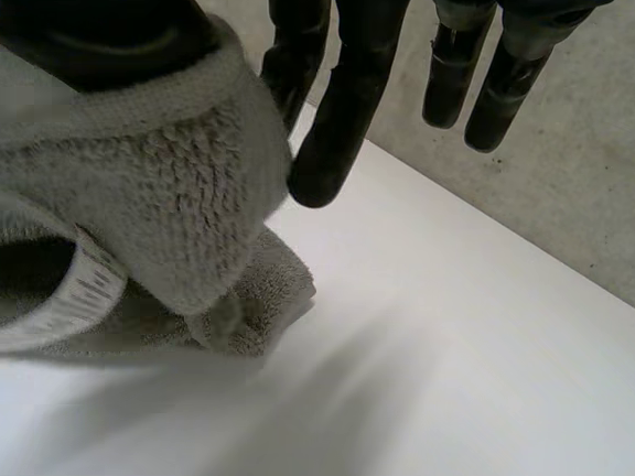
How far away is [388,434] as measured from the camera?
0.339 metres

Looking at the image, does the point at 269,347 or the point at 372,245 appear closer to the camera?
the point at 269,347

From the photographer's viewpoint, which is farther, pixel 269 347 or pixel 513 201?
pixel 513 201

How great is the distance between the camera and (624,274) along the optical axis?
596 millimetres

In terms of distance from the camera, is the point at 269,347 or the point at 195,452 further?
the point at 269,347

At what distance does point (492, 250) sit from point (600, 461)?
270mm

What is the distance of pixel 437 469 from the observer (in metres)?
0.331

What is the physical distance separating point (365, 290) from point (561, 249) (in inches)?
14.14

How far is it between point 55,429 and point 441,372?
308mm

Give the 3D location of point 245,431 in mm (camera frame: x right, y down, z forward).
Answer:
(-51, 137, 304)

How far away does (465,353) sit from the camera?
1.406 feet

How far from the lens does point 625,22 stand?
535 millimetres

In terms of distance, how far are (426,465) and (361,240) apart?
0.800 ft

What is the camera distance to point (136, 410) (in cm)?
28.7

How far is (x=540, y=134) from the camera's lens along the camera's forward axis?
612mm

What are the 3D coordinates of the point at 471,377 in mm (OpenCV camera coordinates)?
(145, 132, 409)

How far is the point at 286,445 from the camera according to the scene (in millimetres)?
306
